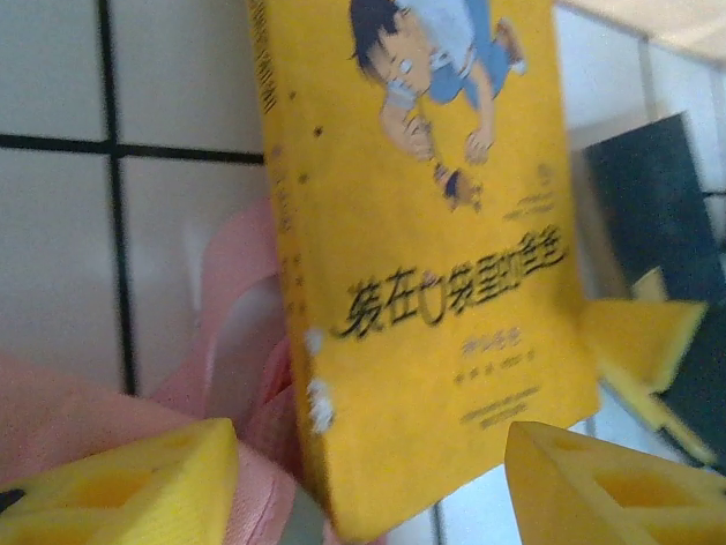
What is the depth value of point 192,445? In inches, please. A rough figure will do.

3 inches.

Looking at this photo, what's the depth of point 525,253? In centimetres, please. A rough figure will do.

18 centimetres.

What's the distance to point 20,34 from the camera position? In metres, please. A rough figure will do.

0.12 metres.

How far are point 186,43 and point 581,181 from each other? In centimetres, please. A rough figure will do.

19 centimetres.

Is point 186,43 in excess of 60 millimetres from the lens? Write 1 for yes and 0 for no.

1

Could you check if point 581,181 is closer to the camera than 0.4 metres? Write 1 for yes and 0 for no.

1

